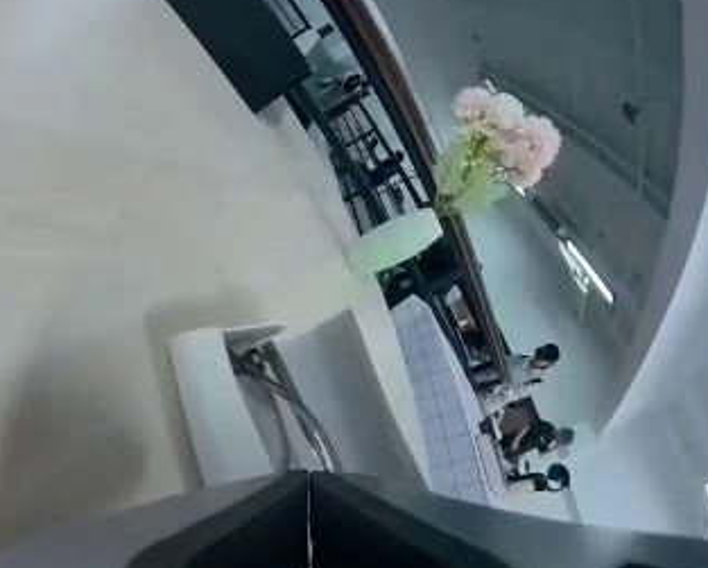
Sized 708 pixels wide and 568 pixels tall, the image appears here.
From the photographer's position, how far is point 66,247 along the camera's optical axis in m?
0.09

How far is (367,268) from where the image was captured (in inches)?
17.33

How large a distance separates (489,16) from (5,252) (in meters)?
5.70

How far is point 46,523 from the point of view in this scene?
5.3 centimetres

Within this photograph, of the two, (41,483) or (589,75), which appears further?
(589,75)

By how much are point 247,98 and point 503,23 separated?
5197mm

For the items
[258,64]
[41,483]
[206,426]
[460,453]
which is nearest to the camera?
[41,483]

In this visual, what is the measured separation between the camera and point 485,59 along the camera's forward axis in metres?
4.81

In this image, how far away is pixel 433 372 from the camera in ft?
3.33

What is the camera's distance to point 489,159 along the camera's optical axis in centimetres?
38.0

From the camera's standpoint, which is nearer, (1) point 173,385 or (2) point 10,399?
(2) point 10,399

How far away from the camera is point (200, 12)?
0.28 meters

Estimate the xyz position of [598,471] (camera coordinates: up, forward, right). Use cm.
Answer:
(-237.3, 371.7, 327.4)

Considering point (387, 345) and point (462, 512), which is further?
point (387, 345)

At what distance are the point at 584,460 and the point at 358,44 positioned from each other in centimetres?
525.1

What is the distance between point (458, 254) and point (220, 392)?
1.25 m

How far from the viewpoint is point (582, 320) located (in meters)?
4.68

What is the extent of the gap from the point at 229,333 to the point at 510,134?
14.75 inches

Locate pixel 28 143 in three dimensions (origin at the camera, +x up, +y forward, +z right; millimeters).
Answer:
(55, 89, -118)

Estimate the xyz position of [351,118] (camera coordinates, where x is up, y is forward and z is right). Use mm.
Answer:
(2715, 5367, 9)

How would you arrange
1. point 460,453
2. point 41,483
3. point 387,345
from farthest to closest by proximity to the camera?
1. point 460,453
2. point 387,345
3. point 41,483

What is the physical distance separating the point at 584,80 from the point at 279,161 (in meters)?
4.38

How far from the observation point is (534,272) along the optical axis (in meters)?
5.20
